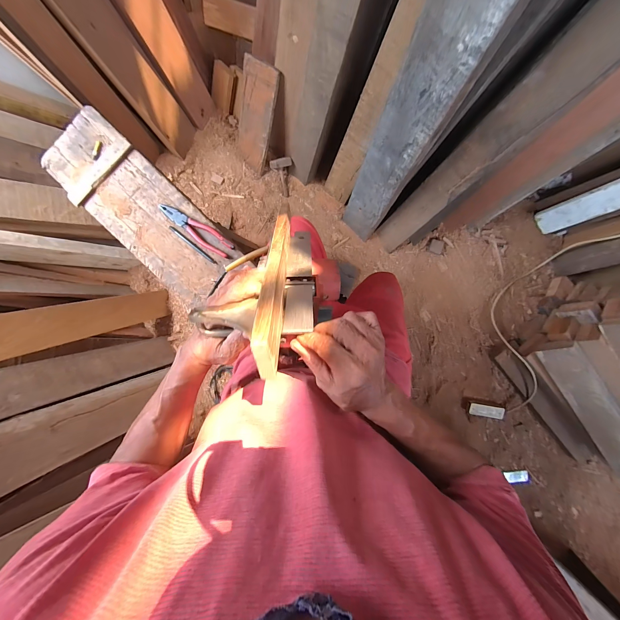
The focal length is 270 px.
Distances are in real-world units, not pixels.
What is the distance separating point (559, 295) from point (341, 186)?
103.6 cm

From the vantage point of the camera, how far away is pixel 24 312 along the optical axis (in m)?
0.670

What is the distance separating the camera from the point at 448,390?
1.299 meters

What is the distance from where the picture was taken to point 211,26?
1.064m

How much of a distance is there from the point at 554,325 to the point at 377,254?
739 millimetres

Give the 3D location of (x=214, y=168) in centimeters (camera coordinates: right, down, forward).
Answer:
(-41.9, -62.1, 119.1)

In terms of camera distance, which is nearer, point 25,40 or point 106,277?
point 25,40

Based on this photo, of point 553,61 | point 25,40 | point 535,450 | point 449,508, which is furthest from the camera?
point 535,450

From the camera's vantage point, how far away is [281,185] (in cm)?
120.4

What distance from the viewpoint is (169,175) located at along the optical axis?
1.135 metres

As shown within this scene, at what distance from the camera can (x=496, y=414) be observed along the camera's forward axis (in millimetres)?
1282

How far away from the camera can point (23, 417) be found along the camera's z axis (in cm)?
59.0

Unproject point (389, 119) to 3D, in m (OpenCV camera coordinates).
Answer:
(0.210, -0.501, 0.716)

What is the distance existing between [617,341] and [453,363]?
54.3 cm

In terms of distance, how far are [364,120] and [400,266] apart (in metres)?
0.595

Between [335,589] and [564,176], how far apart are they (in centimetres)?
165.9

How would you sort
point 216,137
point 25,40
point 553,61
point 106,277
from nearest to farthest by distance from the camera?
point 553,61 → point 25,40 → point 106,277 → point 216,137

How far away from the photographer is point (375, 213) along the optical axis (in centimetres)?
102.4

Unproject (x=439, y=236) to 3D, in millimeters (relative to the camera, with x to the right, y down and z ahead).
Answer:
(573, -327, 1205)

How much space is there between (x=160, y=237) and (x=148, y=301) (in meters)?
0.487

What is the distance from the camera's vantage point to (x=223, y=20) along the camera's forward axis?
3.423 feet

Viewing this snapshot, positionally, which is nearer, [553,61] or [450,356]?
[553,61]

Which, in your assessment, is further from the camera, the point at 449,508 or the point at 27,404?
the point at 27,404
